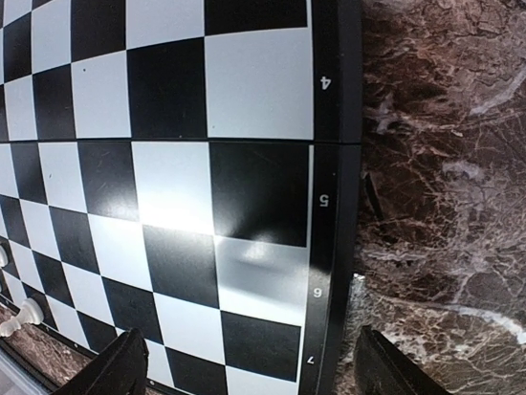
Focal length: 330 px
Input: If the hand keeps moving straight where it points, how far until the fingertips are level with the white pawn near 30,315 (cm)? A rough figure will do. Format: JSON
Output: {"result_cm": 6}
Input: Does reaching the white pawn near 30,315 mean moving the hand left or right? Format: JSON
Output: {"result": "left"}
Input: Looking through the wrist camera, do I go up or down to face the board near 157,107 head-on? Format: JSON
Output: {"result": "up"}
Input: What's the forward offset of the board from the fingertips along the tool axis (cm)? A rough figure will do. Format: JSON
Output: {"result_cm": 4}
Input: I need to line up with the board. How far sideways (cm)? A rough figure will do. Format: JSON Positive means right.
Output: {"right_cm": -3}
